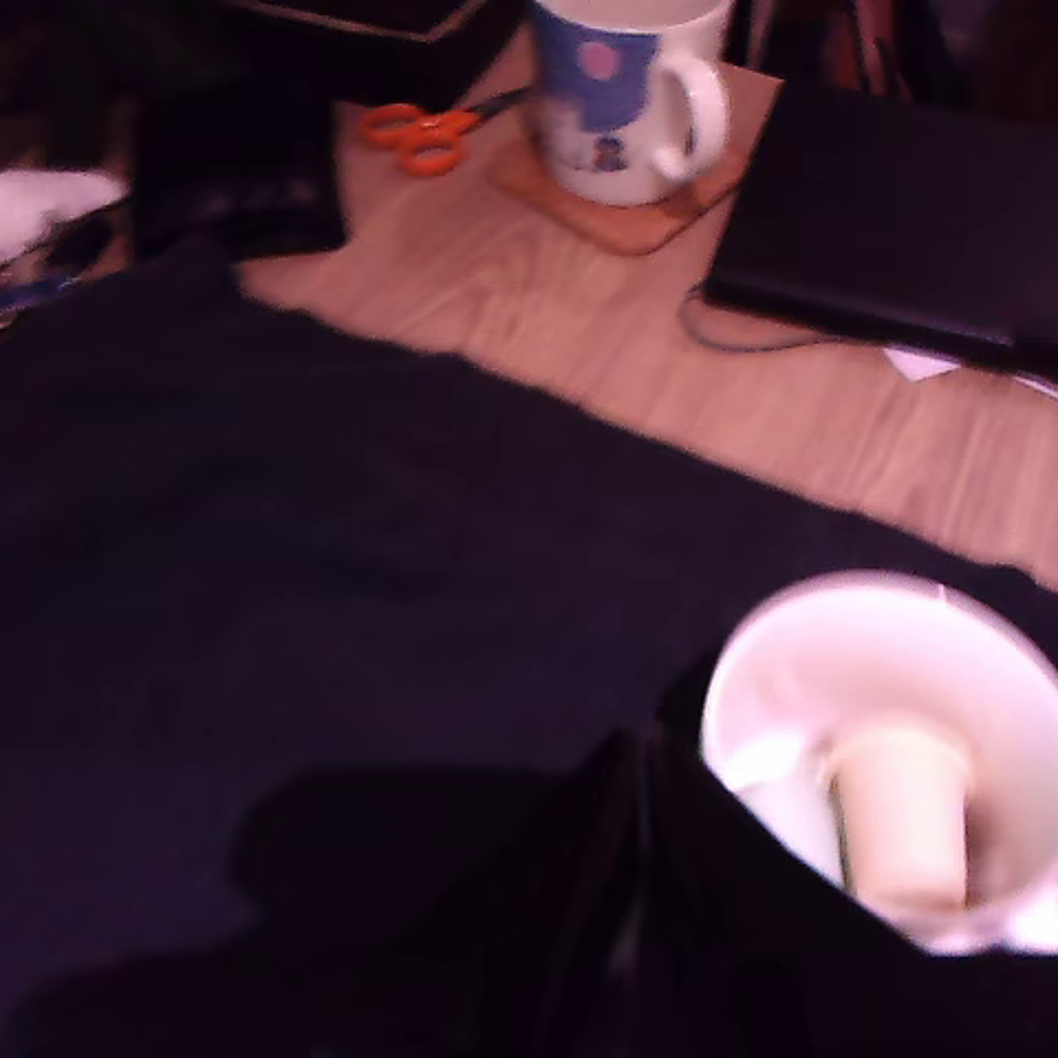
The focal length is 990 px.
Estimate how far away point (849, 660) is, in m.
0.242
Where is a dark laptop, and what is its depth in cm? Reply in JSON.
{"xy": [990, 221], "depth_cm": 40.7}
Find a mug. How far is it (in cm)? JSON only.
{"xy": [770, 640], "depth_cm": 22.7}
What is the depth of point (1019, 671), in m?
0.226
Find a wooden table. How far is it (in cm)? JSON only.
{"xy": [814, 397], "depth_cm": 37.8}
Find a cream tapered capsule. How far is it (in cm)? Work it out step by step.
Pixel: (902, 821)
Edges: (836, 814), (964, 814)
Size in the image = 964 - 836 = 128 px
Actual size ≈ 3.0 cm
Depth = focal length × actual size / size in the image = 990 × 3.0 / 128 = 23.2 cm
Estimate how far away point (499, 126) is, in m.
0.465
